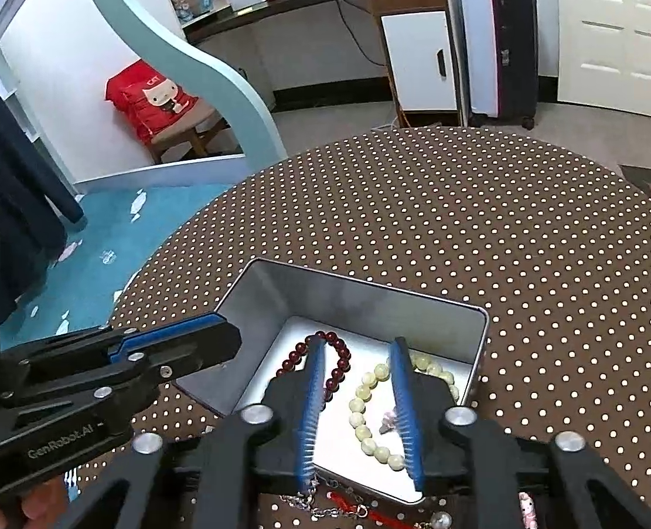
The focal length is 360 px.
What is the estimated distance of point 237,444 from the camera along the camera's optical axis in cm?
6.7

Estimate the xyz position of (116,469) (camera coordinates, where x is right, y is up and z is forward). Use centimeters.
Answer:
(-4.4, -4.2, 5.7)

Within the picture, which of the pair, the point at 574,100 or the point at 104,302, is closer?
the point at 104,302

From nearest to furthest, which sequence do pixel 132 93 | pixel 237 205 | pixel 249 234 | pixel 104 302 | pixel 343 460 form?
1. pixel 343 460
2. pixel 249 234
3. pixel 237 205
4. pixel 104 302
5. pixel 132 93

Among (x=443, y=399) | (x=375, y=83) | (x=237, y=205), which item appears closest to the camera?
(x=443, y=399)

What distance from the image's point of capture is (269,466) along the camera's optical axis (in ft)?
0.22

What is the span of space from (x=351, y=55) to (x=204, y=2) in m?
0.97

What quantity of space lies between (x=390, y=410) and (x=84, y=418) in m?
0.16

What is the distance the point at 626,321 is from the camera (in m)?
0.18

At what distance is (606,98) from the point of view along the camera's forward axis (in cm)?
138.3

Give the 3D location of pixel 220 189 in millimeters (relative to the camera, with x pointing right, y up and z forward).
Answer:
(-285, 199, 934)

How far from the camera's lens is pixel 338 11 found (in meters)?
1.73

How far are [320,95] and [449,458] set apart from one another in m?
2.44

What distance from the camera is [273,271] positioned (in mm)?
223

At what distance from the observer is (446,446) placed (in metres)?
0.07

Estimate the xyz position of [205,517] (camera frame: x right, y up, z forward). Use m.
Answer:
(-0.021, -0.042, 0.048)

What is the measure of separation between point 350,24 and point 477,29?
87.1 cm

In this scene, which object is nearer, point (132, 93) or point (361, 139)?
point (361, 139)

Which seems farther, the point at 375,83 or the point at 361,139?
the point at 375,83

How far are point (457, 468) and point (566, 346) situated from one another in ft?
0.58

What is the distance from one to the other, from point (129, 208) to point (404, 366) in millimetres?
1196

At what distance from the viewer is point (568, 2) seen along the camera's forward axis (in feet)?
3.64

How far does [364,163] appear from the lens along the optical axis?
374 millimetres
